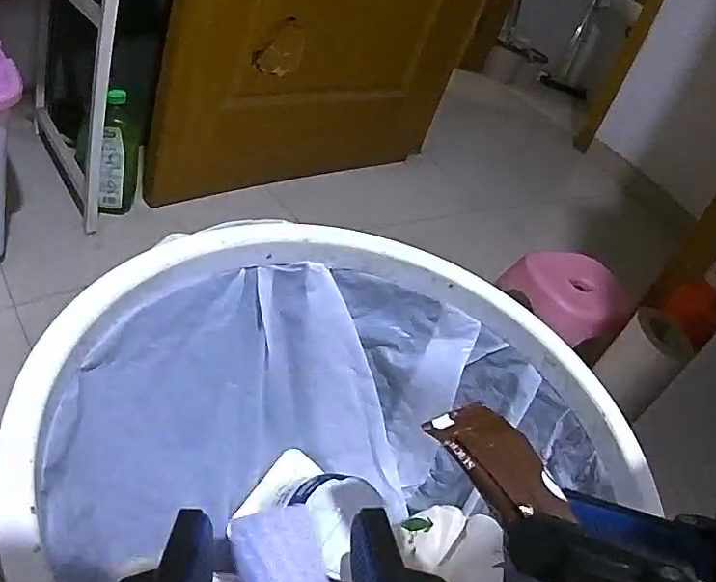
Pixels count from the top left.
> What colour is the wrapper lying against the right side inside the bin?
The wrapper is brown.
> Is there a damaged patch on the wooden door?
Yes, there is.
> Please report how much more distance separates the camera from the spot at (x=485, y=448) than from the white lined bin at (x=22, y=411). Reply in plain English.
Depth difference is 0.028m.
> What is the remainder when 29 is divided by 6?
The remainder is 5.
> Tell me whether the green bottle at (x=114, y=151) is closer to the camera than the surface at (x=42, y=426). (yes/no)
no
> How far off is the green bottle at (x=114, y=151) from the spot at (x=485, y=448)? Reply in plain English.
My estimate is 0.980m.
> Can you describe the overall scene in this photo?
The camera looks down into a round white bin with a pale liner and some discarded packaging inside. Behind it is a tiled floor with a brown wooden door, a green bottle beside a white frame, and a pink stool to the right. Dark gripper fingers show at the bottom edge.
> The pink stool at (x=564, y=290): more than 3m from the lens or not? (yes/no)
no
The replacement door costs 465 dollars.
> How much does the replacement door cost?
The replacement door costs 465 dollars.
